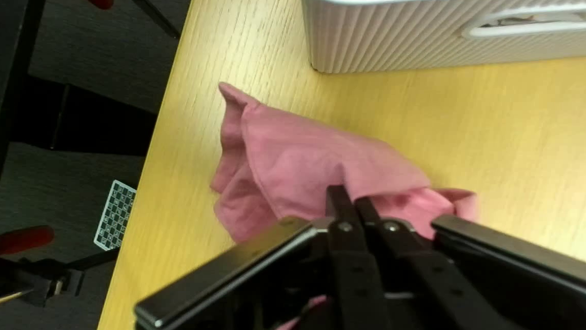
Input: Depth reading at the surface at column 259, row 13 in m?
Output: 0.315
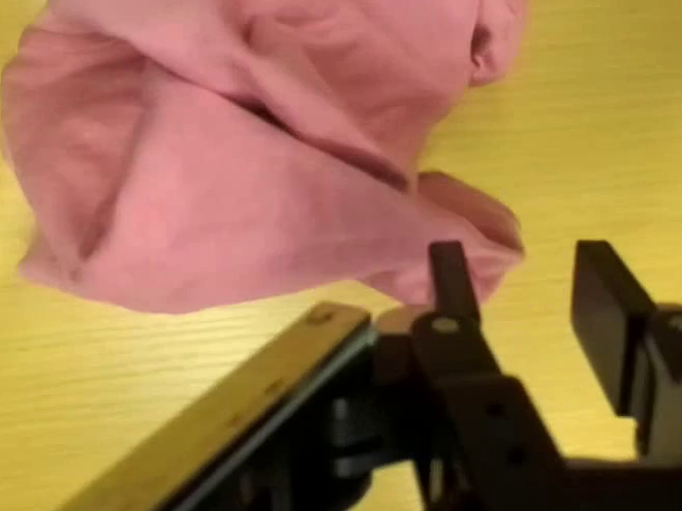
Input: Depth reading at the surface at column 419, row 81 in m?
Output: 0.300
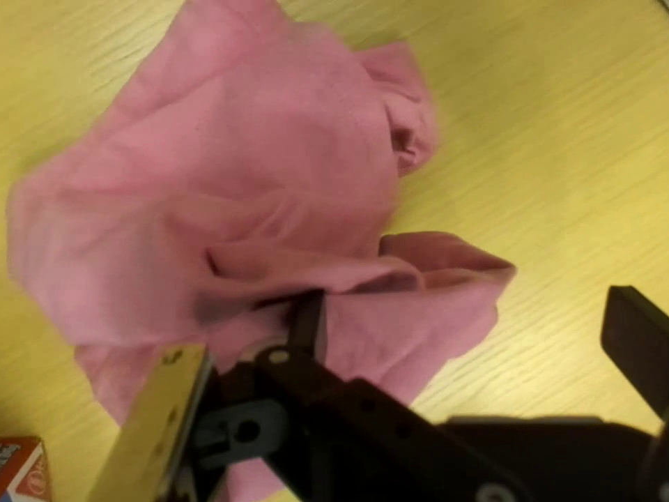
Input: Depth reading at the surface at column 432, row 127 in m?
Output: 0.233
